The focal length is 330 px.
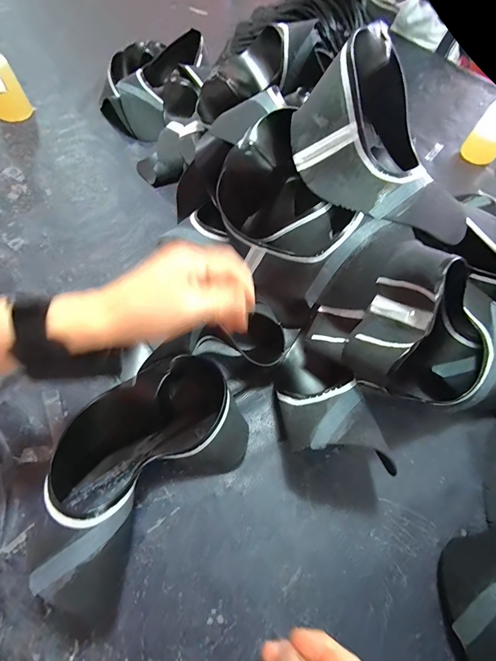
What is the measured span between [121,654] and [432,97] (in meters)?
1.061

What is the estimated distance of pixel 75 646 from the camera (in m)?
0.264

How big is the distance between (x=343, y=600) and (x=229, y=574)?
0.101 metres

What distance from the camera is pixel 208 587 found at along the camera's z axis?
28.7 centimetres

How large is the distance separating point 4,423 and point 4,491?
2.69 inches

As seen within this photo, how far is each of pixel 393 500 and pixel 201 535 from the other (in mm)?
191

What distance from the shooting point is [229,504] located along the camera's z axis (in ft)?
1.050

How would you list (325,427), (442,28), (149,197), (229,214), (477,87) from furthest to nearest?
(442,28)
(477,87)
(149,197)
(229,214)
(325,427)

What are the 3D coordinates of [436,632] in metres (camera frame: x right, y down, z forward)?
(0.159, 0.255, 0.275)

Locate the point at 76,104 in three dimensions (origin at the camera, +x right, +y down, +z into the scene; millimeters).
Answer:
(-363, -480, 690)

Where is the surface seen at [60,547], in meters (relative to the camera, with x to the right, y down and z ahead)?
(-0.138, 0.160, 0.239)

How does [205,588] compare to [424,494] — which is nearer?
[205,588]

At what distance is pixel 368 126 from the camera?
0.435 meters

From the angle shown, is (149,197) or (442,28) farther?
(442,28)

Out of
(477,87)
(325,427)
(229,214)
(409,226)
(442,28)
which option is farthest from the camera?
(442,28)

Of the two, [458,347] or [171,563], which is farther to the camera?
[458,347]

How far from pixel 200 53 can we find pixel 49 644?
0.923 metres

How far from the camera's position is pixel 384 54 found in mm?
316

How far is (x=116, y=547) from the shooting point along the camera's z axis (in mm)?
300

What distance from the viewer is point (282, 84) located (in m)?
0.459

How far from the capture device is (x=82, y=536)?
24.2cm

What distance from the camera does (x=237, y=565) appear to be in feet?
0.969

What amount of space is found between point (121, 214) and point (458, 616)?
2.013ft
